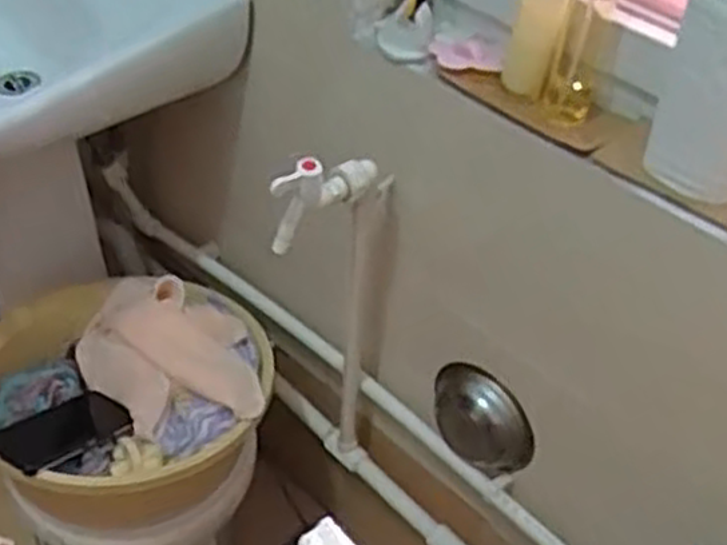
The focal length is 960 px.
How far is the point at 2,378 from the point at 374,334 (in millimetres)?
457

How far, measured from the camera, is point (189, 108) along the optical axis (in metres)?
1.30

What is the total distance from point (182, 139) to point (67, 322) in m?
0.32

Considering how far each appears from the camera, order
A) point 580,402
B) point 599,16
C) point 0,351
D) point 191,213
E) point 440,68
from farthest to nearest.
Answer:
1. point 191,213
2. point 580,402
3. point 0,351
4. point 440,68
5. point 599,16

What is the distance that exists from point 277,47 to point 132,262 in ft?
1.26

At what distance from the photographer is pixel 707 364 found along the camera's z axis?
1.20 meters

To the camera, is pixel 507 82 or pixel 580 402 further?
pixel 580 402

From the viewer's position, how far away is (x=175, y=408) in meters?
1.09

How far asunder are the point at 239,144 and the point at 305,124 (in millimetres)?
101

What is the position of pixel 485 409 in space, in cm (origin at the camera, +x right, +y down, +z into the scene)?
(13.8, 15.6, 110.1)

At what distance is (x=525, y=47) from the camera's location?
2.946 ft

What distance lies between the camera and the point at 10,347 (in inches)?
45.67

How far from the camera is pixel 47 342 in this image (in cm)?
117.8

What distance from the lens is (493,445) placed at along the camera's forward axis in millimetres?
1105

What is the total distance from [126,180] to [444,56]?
59.3cm

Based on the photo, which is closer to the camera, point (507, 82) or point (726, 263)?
point (507, 82)

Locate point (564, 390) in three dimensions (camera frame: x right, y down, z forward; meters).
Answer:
(0.267, 0.158, 1.298)

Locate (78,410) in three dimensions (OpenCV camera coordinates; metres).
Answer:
(-0.329, 0.160, 1.092)

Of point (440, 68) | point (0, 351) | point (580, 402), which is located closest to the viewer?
point (440, 68)

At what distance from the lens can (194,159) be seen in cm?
137.1

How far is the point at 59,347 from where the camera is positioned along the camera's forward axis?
3.862 ft

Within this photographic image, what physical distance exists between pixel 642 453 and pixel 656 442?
0.087 ft

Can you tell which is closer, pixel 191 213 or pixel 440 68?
pixel 440 68
